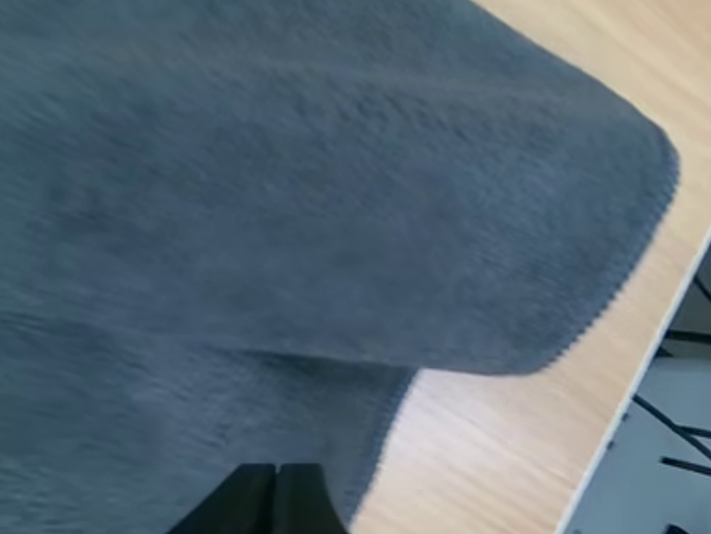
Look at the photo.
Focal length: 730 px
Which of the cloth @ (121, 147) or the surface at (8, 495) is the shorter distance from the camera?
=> The cloth @ (121, 147)
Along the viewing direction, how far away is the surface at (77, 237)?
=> 13.8 centimeters
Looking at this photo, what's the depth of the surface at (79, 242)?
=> 13.9 centimeters
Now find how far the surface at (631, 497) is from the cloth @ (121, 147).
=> 75.2 centimeters
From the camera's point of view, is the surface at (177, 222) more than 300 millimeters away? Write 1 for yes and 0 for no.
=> 0
